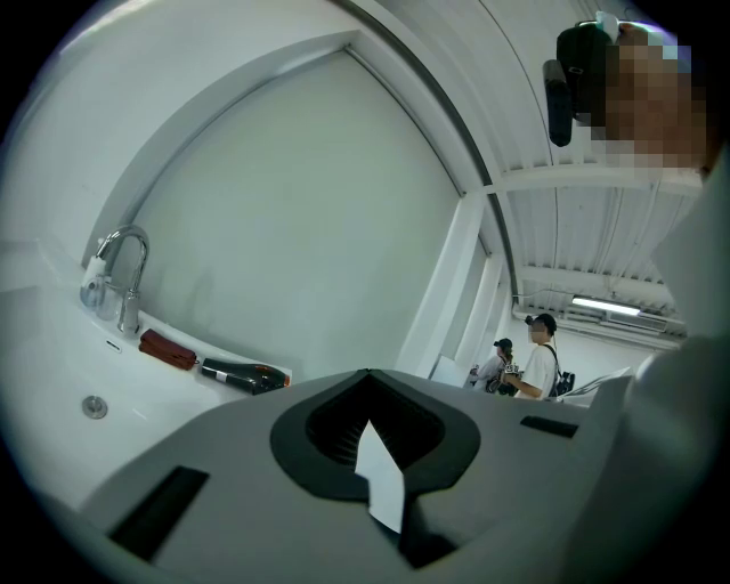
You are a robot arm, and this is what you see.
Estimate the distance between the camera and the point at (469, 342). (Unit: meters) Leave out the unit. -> 1.80
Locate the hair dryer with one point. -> (242, 373)
